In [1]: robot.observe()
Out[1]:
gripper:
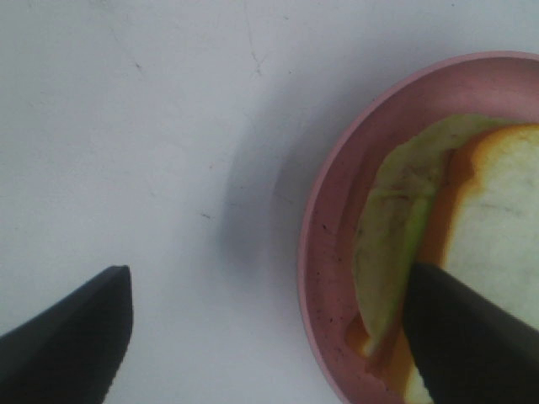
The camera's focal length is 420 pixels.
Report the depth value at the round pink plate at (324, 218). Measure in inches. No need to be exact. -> 9
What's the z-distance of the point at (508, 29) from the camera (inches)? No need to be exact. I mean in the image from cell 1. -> 9
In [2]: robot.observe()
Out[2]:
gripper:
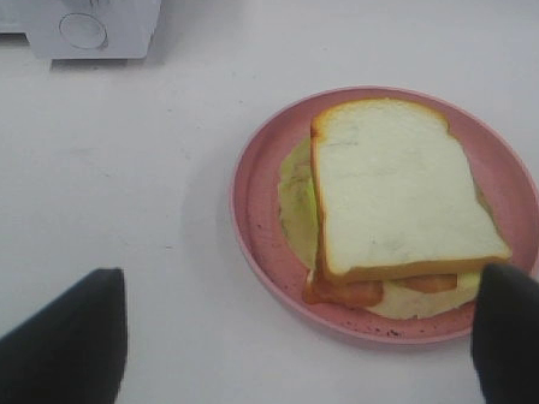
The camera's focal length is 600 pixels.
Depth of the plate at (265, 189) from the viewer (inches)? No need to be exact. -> 17
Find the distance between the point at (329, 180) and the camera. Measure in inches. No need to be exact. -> 15
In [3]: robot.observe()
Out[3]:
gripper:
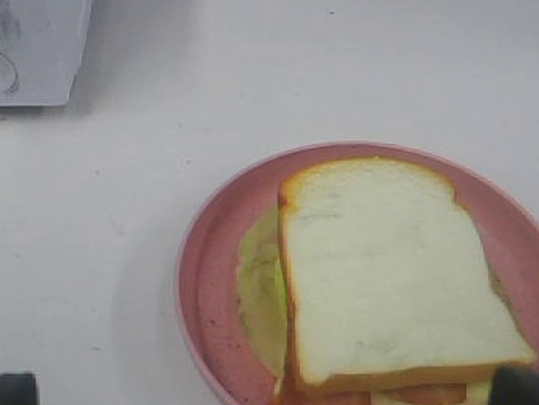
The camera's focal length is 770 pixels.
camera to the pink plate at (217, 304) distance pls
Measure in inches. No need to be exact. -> 16
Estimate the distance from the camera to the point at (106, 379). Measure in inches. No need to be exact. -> 16
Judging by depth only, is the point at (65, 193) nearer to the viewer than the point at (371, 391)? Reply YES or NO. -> NO.
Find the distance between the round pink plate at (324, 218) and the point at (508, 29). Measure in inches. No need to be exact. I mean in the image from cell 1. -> 6
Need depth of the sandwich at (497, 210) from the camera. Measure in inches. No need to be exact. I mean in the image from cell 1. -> 7
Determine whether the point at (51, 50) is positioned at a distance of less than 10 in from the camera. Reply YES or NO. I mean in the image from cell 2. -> NO.
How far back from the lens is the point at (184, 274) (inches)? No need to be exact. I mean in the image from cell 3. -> 16
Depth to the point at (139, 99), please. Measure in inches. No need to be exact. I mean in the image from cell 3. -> 21
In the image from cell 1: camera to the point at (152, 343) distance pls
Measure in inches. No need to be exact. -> 9
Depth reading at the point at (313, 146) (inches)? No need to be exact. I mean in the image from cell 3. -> 19
